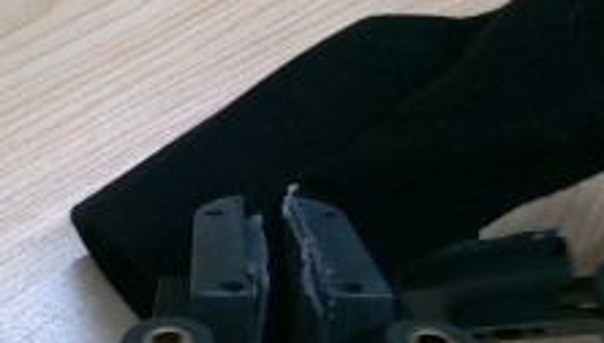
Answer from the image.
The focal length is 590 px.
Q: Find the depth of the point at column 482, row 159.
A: 9.5 cm
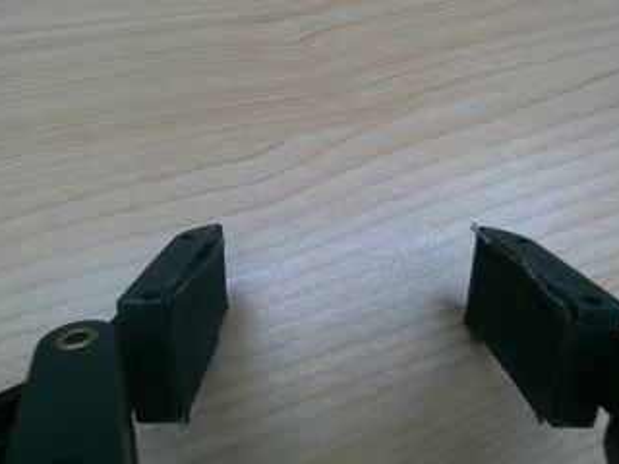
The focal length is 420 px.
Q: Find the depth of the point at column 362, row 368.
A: 10.0 cm
